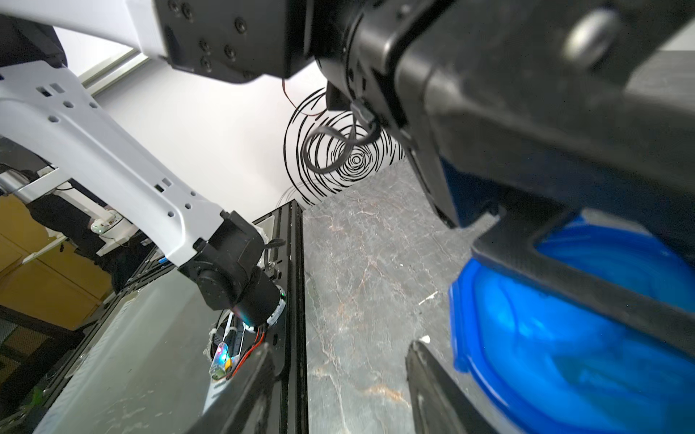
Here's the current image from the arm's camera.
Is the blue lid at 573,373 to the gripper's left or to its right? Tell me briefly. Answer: Relative to the gripper, the blue lid at 573,373 is on the right.
